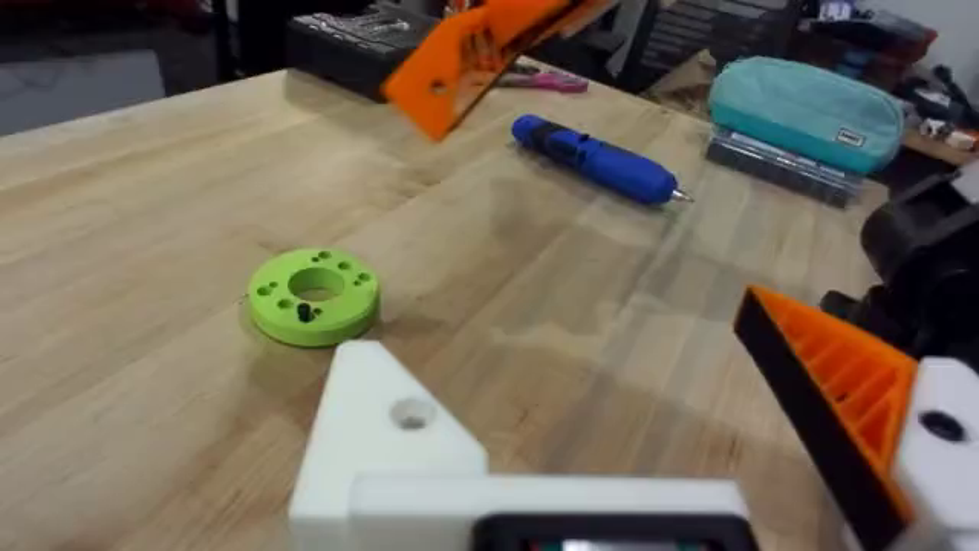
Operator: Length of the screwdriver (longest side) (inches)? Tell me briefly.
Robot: Along its longest axis, the screwdriver measures 9 in.
